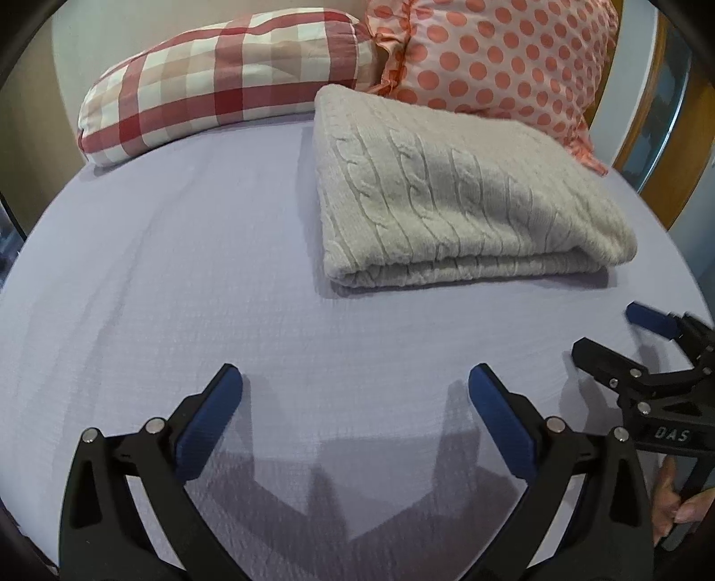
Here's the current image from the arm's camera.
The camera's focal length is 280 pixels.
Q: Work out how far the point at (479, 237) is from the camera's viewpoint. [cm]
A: around 13.9 cm
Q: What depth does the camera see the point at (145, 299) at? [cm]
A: around 13.7 cm
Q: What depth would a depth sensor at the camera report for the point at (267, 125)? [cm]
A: around 25.9 cm
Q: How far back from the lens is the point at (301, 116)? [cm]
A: around 27.5 cm
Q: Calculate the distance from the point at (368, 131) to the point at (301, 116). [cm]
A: around 19.6 cm
